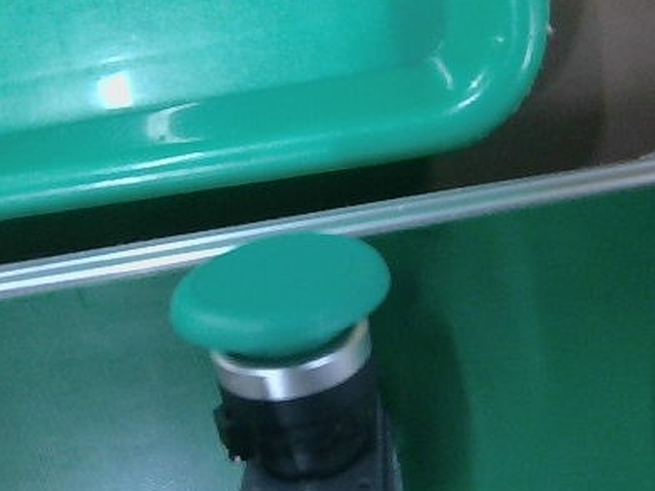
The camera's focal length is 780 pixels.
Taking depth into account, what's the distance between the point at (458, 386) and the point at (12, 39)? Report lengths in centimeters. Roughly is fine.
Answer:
~15 cm
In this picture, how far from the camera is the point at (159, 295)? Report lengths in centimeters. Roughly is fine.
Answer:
~16 cm
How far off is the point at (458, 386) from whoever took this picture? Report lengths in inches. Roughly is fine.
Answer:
~6 in
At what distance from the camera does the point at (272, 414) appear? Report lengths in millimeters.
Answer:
~133 mm
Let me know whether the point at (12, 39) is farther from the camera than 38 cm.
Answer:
no
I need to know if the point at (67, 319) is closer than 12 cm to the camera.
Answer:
no
